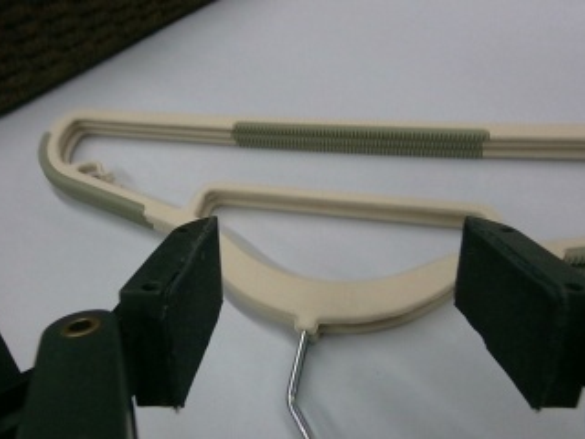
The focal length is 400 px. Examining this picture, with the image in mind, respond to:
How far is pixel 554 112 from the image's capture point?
0.752 feet

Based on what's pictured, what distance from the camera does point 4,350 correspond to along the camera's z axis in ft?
0.629

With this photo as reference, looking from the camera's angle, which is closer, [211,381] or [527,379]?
[527,379]

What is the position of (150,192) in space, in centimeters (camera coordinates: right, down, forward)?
(-8.5, -1.6, 24.0)

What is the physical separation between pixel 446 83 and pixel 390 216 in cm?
12.3

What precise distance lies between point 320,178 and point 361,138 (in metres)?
0.034

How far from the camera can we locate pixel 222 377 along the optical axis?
16.3 cm

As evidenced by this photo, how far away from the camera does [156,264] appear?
0.080 metres

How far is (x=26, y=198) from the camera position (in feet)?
0.831

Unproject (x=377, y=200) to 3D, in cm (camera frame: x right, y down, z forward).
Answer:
(4.4, -1.0, 20.2)

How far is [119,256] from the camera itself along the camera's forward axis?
21.2 cm

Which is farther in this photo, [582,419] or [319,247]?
[319,247]

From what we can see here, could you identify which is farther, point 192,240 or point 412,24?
point 412,24

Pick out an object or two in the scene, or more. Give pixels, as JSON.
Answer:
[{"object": "cream plastic hanger", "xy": [348, 293]}]

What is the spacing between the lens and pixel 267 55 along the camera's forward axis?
1.057ft

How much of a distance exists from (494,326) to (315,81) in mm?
238

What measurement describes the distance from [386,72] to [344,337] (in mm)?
200

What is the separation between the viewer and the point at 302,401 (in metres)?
0.152
